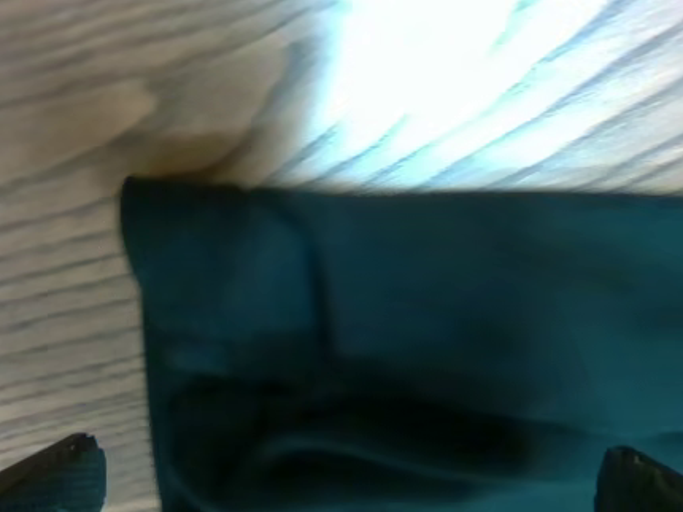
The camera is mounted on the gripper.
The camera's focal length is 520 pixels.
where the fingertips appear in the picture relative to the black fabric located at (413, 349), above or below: below
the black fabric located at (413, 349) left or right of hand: right
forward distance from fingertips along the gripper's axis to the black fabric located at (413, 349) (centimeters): 6.4
